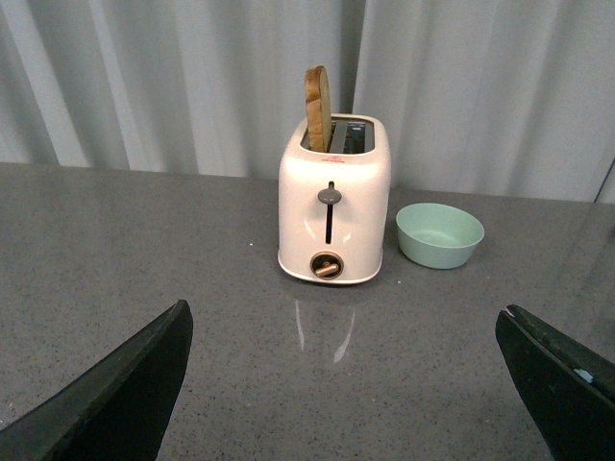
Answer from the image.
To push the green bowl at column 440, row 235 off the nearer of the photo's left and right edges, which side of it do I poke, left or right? left
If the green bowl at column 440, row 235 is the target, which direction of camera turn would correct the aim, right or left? right
